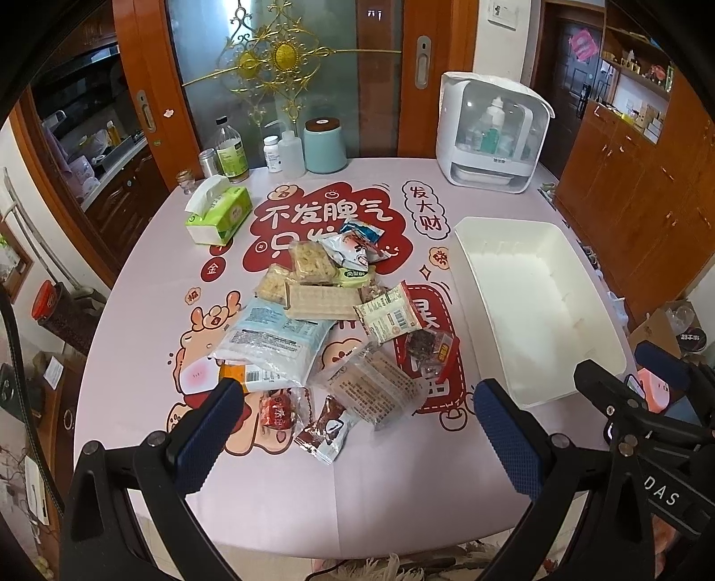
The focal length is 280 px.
Prompt: From the camera's point of view, is point 320,220 more than 340 millimetres away?
Response: Yes.

Prompt: From the camera's point of view, is the teal canister at 325,145 more than 1000 millimetres away?
Response: No.

Prompt: From the camera's point of view, is the green tissue box at 219,213 more than 300 millimetres away?
Response: Yes.

Prompt: From the camera's point of view, is the empty white plastic bin at 536,303 more than 200 millimetres away?
Response: Yes.

Prompt: From the camera's point of view, is the pink printed tablecloth at 358,500 more than 200 millimetres away?
Response: Yes.

Prompt: From the camera's point of view, is point 173,423 more than 100 millimetres away?
Response: Yes.

Prompt: From where the camera is, is point 582,272 the more distant one compared to point 274,468?
Response: Yes.

Prompt: Tell me the distance from the camera to point 208,212.
Response: ~482 millimetres.

